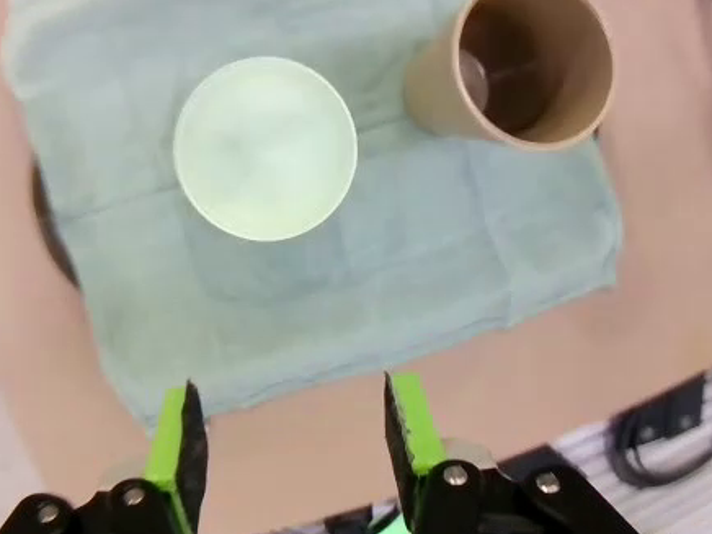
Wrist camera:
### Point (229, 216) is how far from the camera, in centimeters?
Roughly 38.3cm from the viewpoint.

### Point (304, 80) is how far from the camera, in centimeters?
Roughly 36.7cm from the viewpoint.

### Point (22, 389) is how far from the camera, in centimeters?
Roughly 43.2cm from the viewpoint.

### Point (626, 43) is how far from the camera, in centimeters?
Roughly 43.0cm from the viewpoint.

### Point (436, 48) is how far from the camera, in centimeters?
Roughly 29.0cm from the viewpoint.

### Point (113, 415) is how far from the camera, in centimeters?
Roughly 44.5cm from the viewpoint.

